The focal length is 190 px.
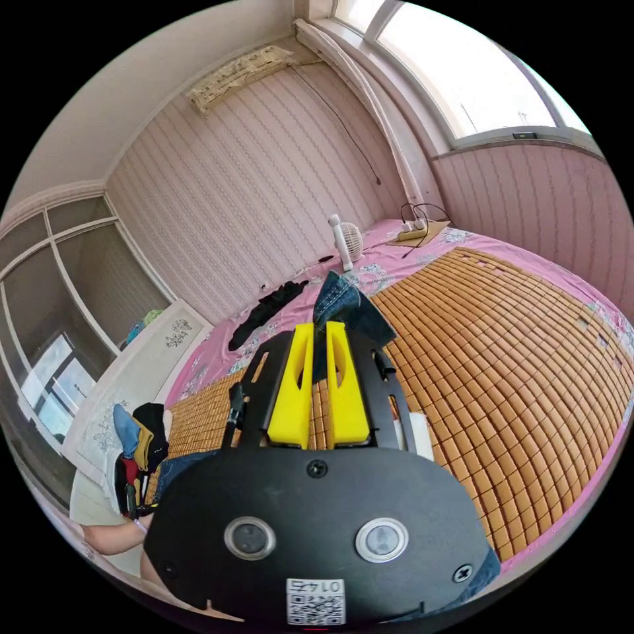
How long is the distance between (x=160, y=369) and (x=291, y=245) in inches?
67.21

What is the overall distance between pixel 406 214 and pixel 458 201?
51.6cm

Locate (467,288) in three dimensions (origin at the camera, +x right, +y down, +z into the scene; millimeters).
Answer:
(489, -111, 489)

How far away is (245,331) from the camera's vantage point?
1237 millimetres

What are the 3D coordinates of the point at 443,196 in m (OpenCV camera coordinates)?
(1.175, -1.189, 1.268)

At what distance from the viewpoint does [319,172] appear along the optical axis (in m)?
1.372

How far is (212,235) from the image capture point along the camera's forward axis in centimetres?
156.8

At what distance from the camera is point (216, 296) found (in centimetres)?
191.9

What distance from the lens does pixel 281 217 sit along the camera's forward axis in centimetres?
156.6

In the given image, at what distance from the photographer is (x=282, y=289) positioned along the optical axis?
137.9 cm

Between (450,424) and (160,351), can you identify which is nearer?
(450,424)

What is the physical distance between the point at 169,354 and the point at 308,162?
7.296ft

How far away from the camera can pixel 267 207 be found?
58.96 inches

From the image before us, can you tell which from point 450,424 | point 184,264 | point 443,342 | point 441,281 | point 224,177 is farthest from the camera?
point 184,264

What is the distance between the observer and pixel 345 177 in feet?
4.636

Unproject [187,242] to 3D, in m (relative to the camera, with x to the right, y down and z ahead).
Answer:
(-1.391, -0.850, 1.559)

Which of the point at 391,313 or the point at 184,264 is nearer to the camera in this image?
the point at 391,313

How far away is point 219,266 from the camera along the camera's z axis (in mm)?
1749

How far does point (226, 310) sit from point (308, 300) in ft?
4.464

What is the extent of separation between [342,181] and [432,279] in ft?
4.645

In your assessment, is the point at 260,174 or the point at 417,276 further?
the point at 260,174

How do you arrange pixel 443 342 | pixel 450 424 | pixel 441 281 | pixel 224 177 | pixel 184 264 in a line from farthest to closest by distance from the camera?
1. pixel 184 264
2. pixel 224 177
3. pixel 441 281
4. pixel 443 342
5. pixel 450 424

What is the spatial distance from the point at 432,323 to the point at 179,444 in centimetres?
125.3
